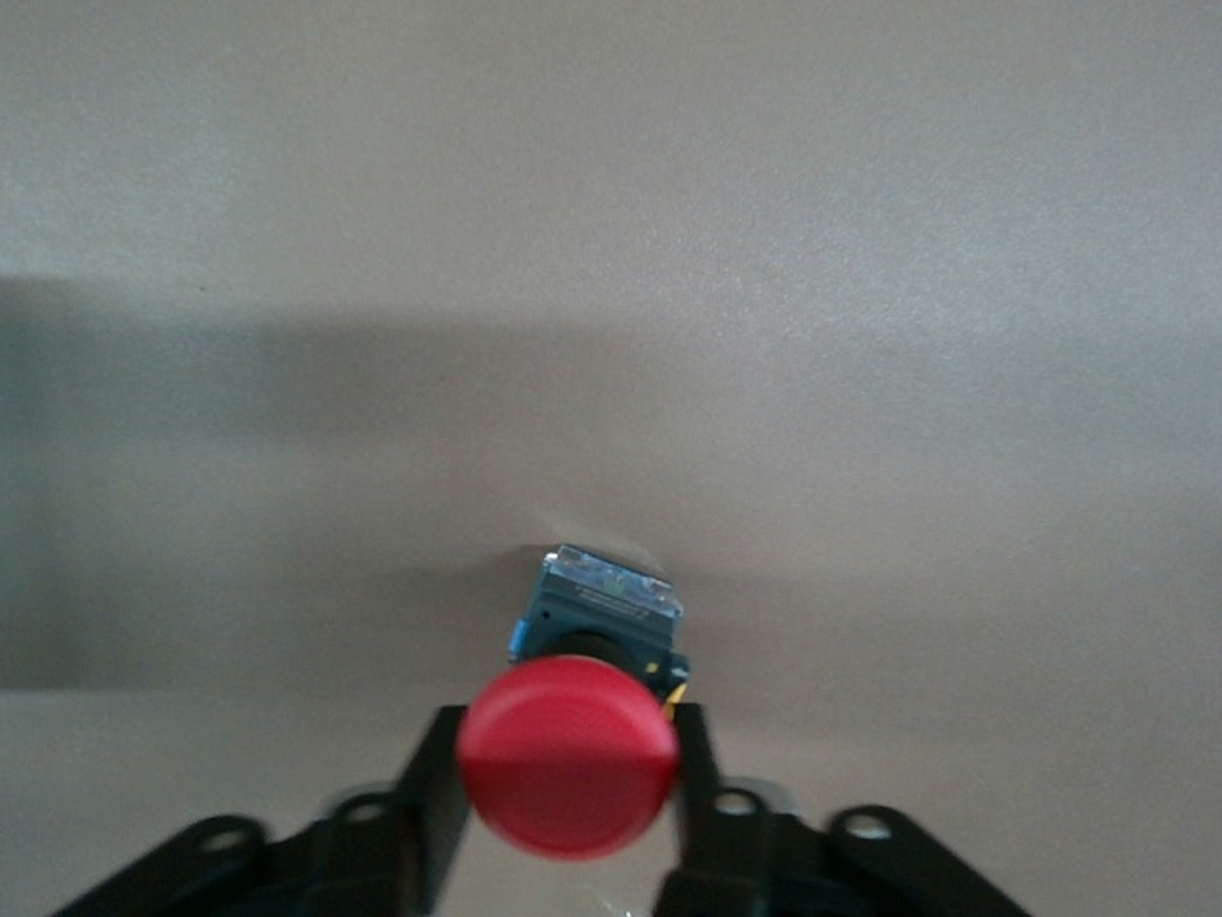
From the viewpoint of this photo, the red button @ (566, 744) is 5.1 inches away.
To grasp the red button @ (566, 744), the gripper must open about 1.5 inches.
